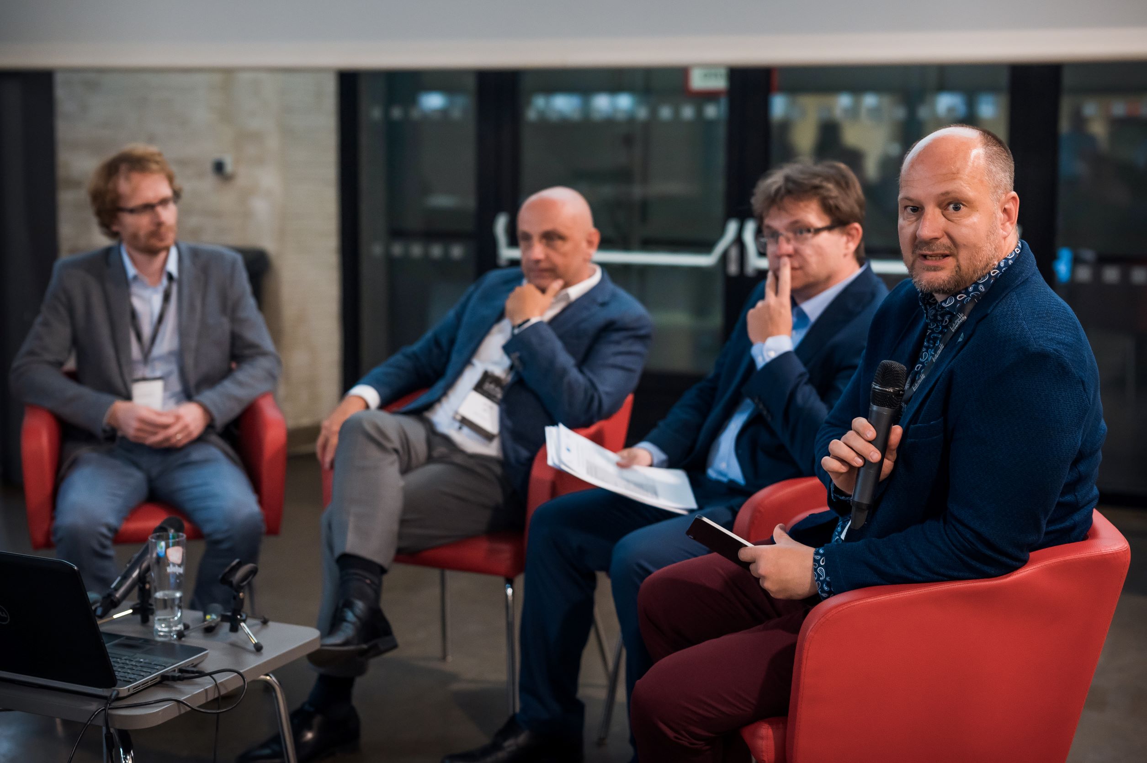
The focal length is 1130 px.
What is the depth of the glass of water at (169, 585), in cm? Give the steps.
Opposite edges: (168, 531), (168, 640)
True size parallel to the image plane ≈ 21.0 cm
Size in pixels = 640 - 531 = 109 px
Depth = focal length * true size / size in pixels = 1130 * 21.0 / 109 = 217.7 cm
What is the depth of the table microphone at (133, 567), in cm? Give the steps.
Opposite edges: (178, 517), (101, 619)
True size parallel to the image plane ≈ 24.7 cm
Size in pixels = sqrt((178 - 101)^2 + (619 - 517)^2) = 128 px
Depth = focal length * true size / size in pixels = 1130 * 24.7 / 128 = 218.1 cm
